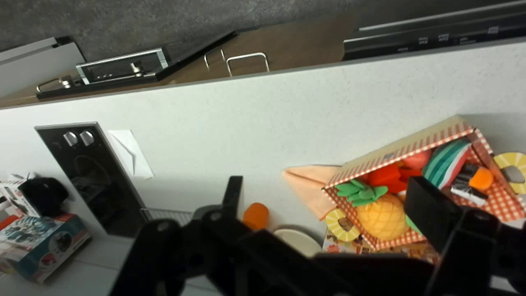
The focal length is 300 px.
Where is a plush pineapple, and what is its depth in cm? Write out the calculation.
Location: (382, 215)
Opposite edges: (358, 218), (390, 193)
Apparent span = sqrt((390 - 358)**2 + (218 - 193)**2) = 41 px
Actual span ~ 7.7 cm
Distance = focal length * actual span / apparent span = 300 * 7.7 / 41 = 56.3 cm
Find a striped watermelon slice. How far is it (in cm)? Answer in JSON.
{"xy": [448, 163], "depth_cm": 49.0}
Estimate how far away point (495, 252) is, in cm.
8.9
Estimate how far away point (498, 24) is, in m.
0.479
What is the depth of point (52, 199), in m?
1.171
